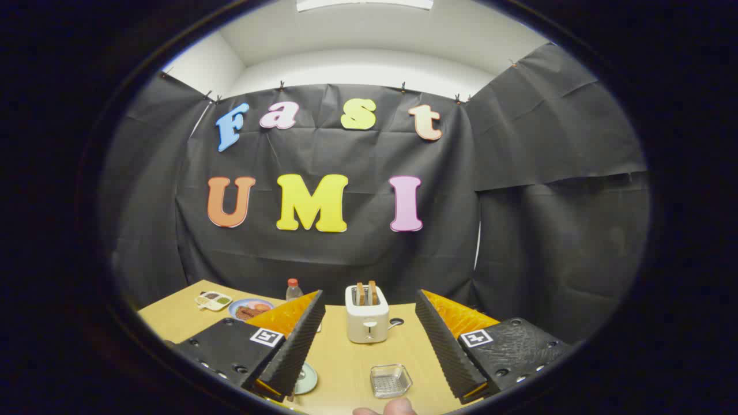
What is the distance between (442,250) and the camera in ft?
2.98

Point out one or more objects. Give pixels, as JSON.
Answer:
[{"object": "tabletop", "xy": [346, 357]}]

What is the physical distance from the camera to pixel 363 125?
35.64 inches

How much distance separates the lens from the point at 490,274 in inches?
29.91

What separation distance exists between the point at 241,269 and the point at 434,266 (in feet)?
3.39

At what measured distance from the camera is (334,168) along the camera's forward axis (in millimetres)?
876

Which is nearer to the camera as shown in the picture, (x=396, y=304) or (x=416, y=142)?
(x=396, y=304)

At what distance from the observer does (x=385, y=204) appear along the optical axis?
0.90m

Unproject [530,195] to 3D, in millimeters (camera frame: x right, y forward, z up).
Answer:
(670, 578, 79)

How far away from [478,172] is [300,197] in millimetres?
972

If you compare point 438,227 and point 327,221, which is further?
point 438,227

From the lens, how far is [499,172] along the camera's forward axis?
30.17 inches

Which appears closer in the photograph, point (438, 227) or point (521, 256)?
point (521, 256)

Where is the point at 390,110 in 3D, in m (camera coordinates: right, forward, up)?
(0.095, 0.938, 0.675)

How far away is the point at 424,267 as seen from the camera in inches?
35.53

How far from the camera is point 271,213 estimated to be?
2.663 ft

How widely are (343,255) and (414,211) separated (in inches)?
16.54

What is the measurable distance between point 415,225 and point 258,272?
866 mm
